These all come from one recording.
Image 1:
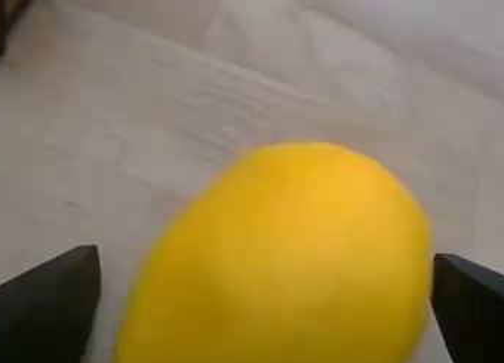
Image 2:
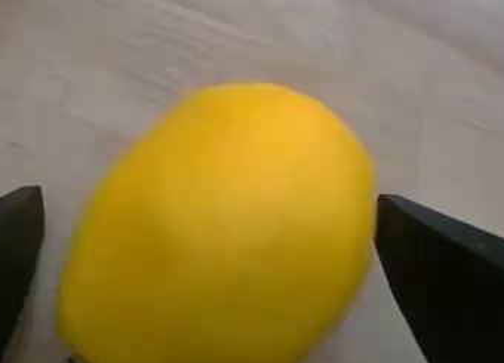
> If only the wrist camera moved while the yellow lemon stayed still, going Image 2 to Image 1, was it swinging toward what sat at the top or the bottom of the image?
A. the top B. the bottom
A. the top
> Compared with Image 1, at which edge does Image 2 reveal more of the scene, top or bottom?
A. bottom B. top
A. bottom
